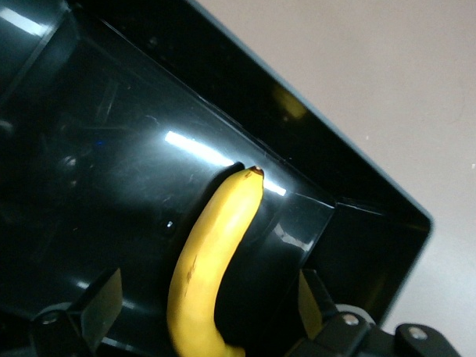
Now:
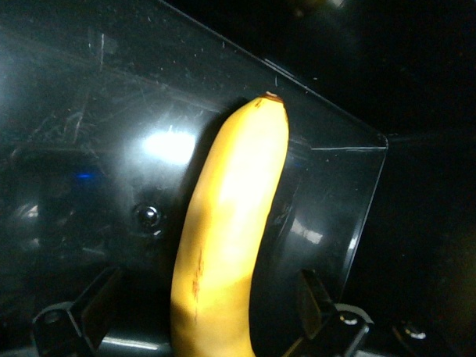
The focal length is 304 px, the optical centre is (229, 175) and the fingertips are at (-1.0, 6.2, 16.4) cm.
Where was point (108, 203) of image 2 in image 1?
[144, 216]
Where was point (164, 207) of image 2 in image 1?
[178, 222]
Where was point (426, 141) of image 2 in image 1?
[359, 210]
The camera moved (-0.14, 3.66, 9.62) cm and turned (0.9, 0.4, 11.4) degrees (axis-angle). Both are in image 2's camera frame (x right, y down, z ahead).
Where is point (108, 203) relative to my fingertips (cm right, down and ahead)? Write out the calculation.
Same point in image 1: (144, 216)
Lens distortion: small
Corrected for the turn = (144, 216) rotated by (-0.9, -0.4, -11.4) degrees = (152, 237)
Parallax in x = 152 - 108 = 44 px
Pixels from centre = 152 - 229 = -77 px
Depth = (focal length * move right - pixels from centre * move ahead) / parallax = (304 * (-0.14) - (-77) * 9.62) / 44 = (-42.56 - (-740.74)) / 44 = 698.18 / 44 = 15.9 cm
Right of the camera = (x - centre x) * depth / focal length = (108 - 229) * 15.9 / 304 = -6.3 cm
Down from the camera = (y - centre y) * depth / focal length = (203 - 175) * 15.9 / 304 = 1.5 cm
Offset = (right, down, depth) - fingertips = (-6.3, 1.5, 15.9) - (-1.0, 6.2, 16.4) = (-5.3, -4.7, -0.5) cm
Between the fingers? no
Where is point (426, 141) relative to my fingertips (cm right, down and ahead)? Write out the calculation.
Same point in image 1: (359, 210)
Lens distortion: small
Corrected for the turn = (359, 210) rotated by (-0.9, -0.4, -11.4) degrees = (361, 189)
Parallax in x = 361 - 426 = -65 px
Pixels from centre = 361 - 229 = 132 px
Depth = (focal length * move right - pixels from centre * move ahead) / parallax = (304 * (-0.14) - 132 * 9.62) / (-65) = (-42.56 - 1269.84) / (-65) = -1312.4 / (-65) = 20.2 cm
Right of the camera: about 13.3 cm
Down from the camera: about -2.3 cm
Offset = (right, down, depth) - fingertips = (13.3, -2.3, 20.2) - (-1.0, 6.2, 16.4) = (14.3, -8.5, 3.8) cm
Between the fingers? no
